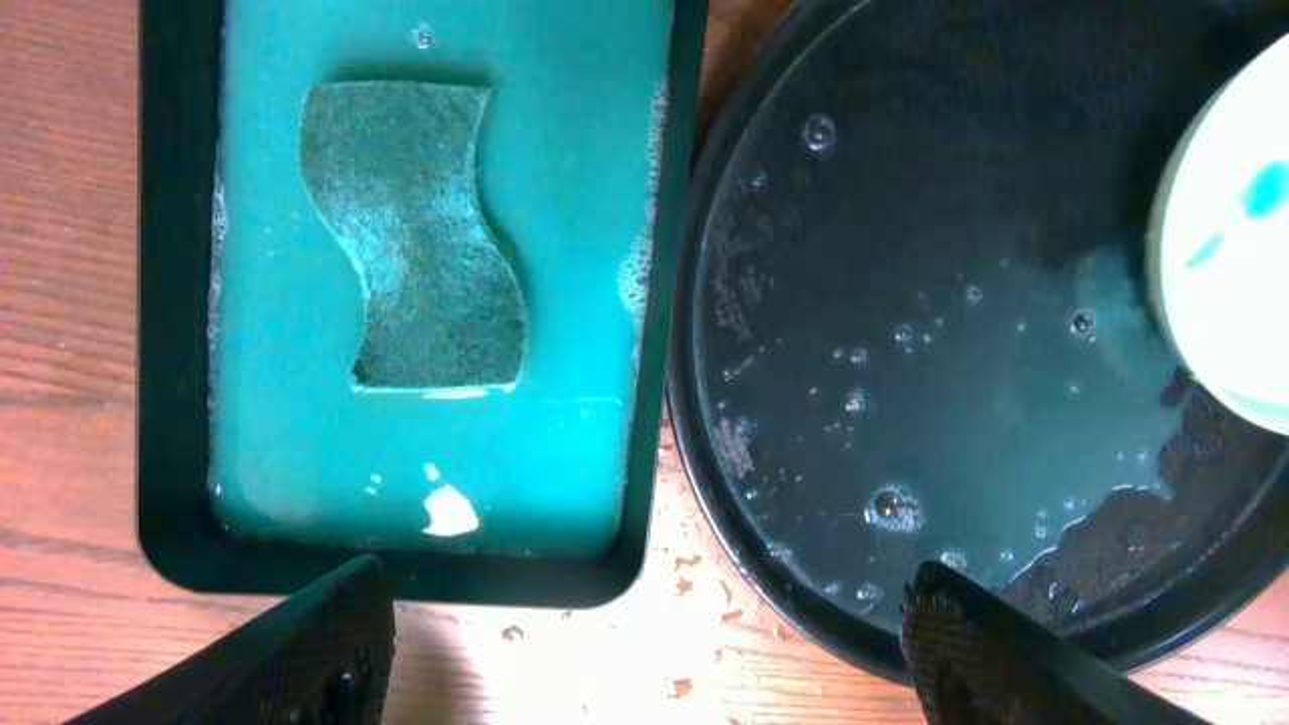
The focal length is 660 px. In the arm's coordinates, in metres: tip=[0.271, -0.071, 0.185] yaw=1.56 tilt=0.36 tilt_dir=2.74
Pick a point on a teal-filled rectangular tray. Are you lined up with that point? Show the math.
Teal-filled rectangular tray: pixel (172, 303)
Where the gripper would land: (583, 389)
Gap right in the image ≈ -0.153 m
Gap up in the image ≈ 0.036 m
Image right, in the arm's axes = (cos(yaw), sin(yaw)) = (cos(1.56), sin(1.56)) = (0.011, 1.000)
Image up, in the arm's axes = (-sin(yaw), cos(yaw)) = (-1.000, 0.011)
Move = gap right · image right + gap up · image up = -0.153 · (0.011, 1.000) + 0.036 · (-1.000, 0.011) = (-0.038, -0.153) m
Goal = tip + move = (0.271, -0.071) + (-0.038, -0.153) = (0.233, -0.224) m
Distance to move = √((-0.038)² + (-0.153)²) = 0.158 m
Lined up (within 0.02 m)? 0.158 ≥ 0.02, so no
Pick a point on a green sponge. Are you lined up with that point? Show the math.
Green sponge: pixel (421, 230)
Where the gripper would land: (583, 389)
Gap right in the image ≈ -0.063 m
Gap up in the image ≈ 0.064 m
Image right, in the arm's axes = (cos(yaw), sin(yaw)) = (cos(1.56), sin(1.56)) = (0.011, 1.000)
Image up, in the arm's axes = (-sin(yaw), cos(yaw)) = (-1.000, 0.011)
Move = gap right · image right + gap up · image up = -0.063 · (0.011, 1.000) + 0.064 · (-1.000, 0.011) = (-0.065, -0.062) m
Goal = tip + move = (0.271, -0.071) + (-0.065, -0.062) = (0.206, -0.133) m
Distance to move = √((-0.065)² + (-0.062)²) = 0.090 m
Lined up (within 0.02 m)? 0.090 ≥ 0.02, so no
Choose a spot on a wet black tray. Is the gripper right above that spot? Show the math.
Wet black tray: pixel (909, 403)
Where the gripper would land: (583, 389)
Gap right in the image ≈ 0.151 m
Gap up in the image ≈ -0.009 m
Image right, in the arm's axes = (cos(yaw), sin(yaw)) = (cos(1.56), sin(1.56)) = (0.011, 1.000)
Image up, in the arm's axes = (-sin(yaw), cos(yaw)) = (-1.000, 0.011)
Move = gap right · image right + gap up · image up = 0.151 · (0.011, 1.000) + (-0.009) · (-1.000, 0.011) = (0.011, 0.151) m
Goal = tip + move = (0.271, -0.071) + (0.011, 0.151) = (0.282, 0.080) m
Distance to move = √(0.011² + 0.151²) = 0.151 m
Lined up (within 0.02 m)? 0.151 ≥ 0.02, so no
